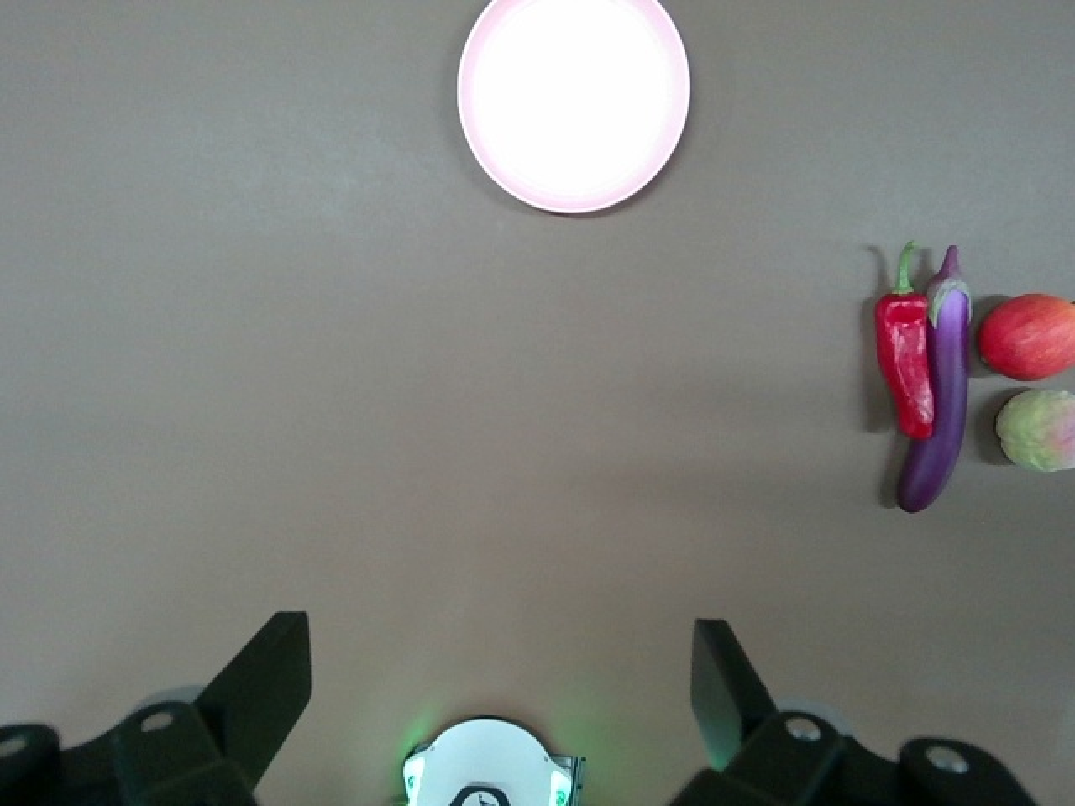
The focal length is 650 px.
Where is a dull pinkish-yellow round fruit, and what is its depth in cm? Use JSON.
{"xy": [1035, 420], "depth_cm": 58.7}
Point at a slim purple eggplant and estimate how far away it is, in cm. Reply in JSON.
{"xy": [931, 457], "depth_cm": 60.5}
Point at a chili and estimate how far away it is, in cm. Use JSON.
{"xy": [901, 309], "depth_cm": 58.2}
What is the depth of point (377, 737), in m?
0.729
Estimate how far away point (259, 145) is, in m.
0.594
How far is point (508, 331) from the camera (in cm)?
62.6
